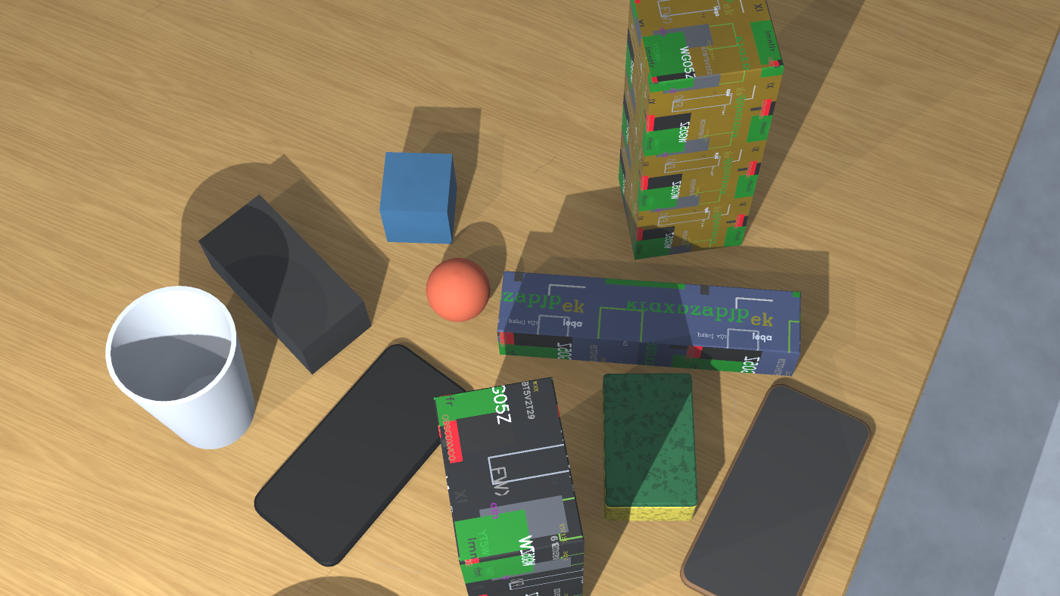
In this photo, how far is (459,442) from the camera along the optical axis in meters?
0.727

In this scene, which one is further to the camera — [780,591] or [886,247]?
[886,247]

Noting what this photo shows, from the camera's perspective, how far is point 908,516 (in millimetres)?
1641

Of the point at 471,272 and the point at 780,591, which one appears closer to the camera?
the point at 780,591

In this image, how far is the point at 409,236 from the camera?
952mm

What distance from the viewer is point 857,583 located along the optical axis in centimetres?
160.8

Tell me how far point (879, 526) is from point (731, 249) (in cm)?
79.8

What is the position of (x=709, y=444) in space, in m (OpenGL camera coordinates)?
(0.116, -0.095, -0.892)

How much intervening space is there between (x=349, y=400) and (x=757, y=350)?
266 mm

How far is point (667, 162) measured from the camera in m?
0.837

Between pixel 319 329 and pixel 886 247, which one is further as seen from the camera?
pixel 886 247

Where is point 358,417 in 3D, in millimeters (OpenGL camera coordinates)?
(-112, -78, -897)

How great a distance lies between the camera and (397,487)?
877 mm

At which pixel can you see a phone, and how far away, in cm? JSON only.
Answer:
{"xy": [357, 457], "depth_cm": 88.5}

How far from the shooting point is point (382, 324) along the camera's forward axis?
0.935 meters

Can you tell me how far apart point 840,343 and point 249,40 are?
1.606 ft

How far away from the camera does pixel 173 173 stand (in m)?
0.990

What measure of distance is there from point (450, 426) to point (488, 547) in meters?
0.069
